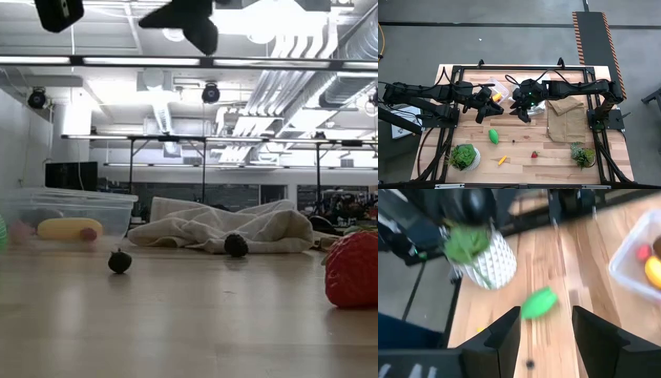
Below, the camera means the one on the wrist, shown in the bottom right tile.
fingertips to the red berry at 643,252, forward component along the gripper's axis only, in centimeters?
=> 24.7 centimeters
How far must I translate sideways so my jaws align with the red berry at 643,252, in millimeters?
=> 213 millimeters right
